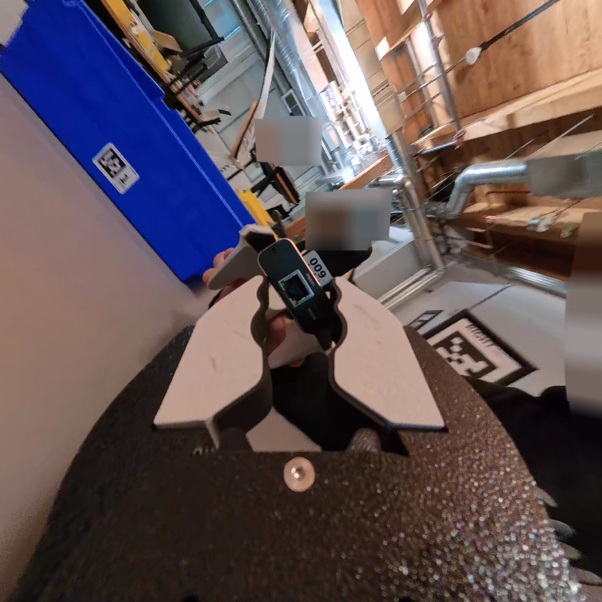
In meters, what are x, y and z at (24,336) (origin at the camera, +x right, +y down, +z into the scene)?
(-0.145, 0.019, 0.132)

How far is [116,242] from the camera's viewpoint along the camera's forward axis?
0.247m

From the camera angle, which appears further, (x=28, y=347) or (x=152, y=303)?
(x=152, y=303)

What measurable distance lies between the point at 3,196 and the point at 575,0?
134.00 inches

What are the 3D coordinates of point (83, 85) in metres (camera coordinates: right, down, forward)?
(-0.212, -0.211, 0.246)

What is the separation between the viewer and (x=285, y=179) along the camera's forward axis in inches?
107.86

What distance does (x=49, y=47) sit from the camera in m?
0.237

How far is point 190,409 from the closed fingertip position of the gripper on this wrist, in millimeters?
92

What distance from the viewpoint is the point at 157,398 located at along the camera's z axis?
67 mm

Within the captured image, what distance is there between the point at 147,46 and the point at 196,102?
5.948ft

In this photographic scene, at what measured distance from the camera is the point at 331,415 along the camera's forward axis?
0.077m

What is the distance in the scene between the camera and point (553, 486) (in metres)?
0.259

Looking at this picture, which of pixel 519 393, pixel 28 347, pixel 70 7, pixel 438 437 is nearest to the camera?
pixel 438 437

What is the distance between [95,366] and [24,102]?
29.5 cm

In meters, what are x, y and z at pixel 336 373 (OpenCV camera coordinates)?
(0.010, 0.021, 0.074)

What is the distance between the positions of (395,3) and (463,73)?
4.242ft

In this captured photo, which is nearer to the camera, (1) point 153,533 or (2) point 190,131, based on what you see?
(1) point 153,533

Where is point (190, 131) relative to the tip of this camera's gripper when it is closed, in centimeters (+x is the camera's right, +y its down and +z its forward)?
(-19.0, -28.0, 29.0)

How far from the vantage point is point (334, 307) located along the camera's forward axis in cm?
12.5

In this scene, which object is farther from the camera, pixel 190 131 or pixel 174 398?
pixel 190 131

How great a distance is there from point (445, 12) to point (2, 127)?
160.85 inches

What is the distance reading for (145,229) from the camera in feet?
0.957

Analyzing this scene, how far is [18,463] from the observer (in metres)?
0.104

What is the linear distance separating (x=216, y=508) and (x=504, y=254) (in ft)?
14.378

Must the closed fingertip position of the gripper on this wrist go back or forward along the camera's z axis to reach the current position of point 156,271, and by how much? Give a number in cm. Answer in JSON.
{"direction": "forward", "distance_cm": 13.5}

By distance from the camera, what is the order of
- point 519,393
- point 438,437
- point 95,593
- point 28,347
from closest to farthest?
point 95,593, point 438,437, point 28,347, point 519,393

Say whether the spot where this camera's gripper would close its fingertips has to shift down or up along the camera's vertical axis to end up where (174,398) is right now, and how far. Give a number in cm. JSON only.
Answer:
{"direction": "down", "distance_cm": 3.7}
